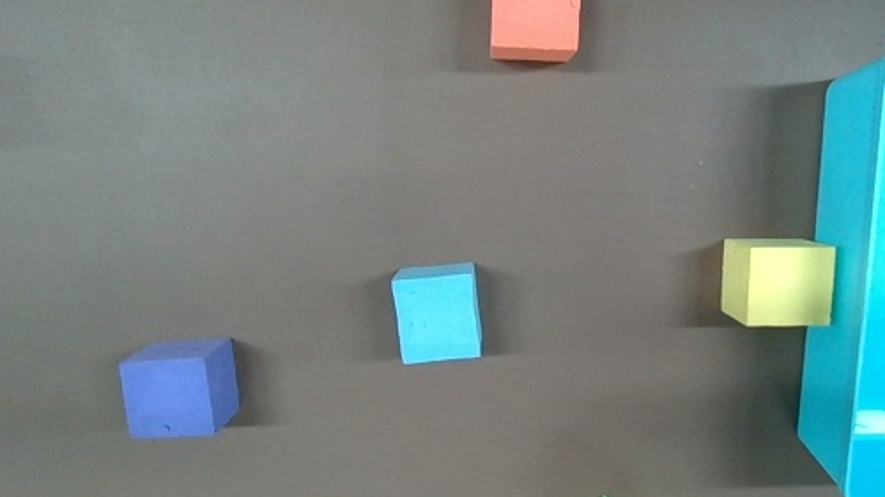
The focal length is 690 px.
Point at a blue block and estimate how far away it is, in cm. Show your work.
Position in the image: (179, 384)
Edge pixels: (176, 341), (183, 436)
Size in the image = sqrt((183 - 176)^2 + (436 - 341)^2) = 95 px
Physical size ≈ 7.3 cm
Distance = focal length * physical size / size in the image = 690 * 7.3 / 95 = 53.0 cm
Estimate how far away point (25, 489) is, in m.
0.564
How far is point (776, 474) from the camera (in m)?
0.591
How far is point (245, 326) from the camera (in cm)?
54.6
